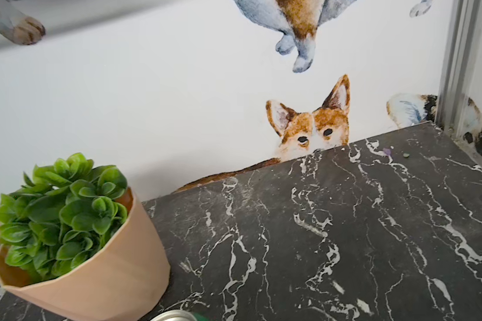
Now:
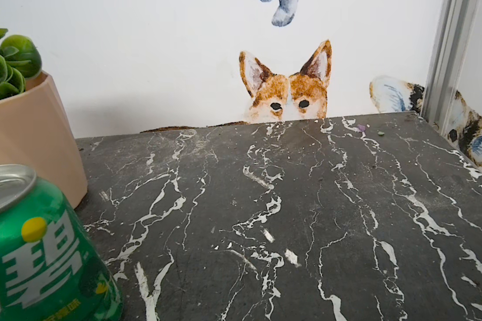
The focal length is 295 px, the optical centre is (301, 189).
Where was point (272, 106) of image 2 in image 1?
[299, 140]
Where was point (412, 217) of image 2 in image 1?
[454, 249]
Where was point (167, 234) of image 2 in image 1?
[253, 298]
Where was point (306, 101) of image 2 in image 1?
[330, 129]
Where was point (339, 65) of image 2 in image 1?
[357, 93]
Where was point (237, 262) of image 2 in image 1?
[321, 318]
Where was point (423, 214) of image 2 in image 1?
[462, 244]
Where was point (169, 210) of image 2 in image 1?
[246, 273]
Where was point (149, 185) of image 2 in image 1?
[218, 248]
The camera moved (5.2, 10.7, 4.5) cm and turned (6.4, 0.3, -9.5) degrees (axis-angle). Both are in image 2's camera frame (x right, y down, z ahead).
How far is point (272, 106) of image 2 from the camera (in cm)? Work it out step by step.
Match in image 1: (299, 140)
Lens distortion: small, but non-square pixels can throw off triangulation
Estimated depth ≈ 49.8 cm
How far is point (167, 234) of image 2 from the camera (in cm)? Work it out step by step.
Match in image 1: (253, 298)
Lens distortion: small, but non-square pixels can throw off triangulation
Estimated depth ≈ 29.1 cm
